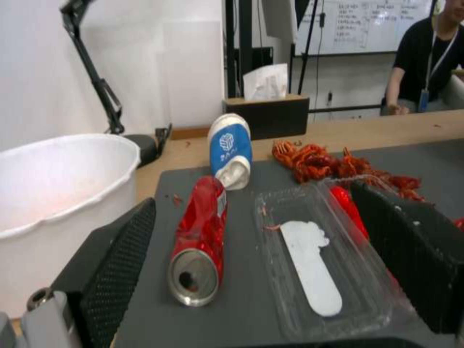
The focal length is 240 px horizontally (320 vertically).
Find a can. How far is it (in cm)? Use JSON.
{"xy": [201, 237], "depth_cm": 24.8}
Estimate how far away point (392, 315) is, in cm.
21.7
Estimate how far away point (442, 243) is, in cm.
7.1
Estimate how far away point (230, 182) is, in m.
0.42
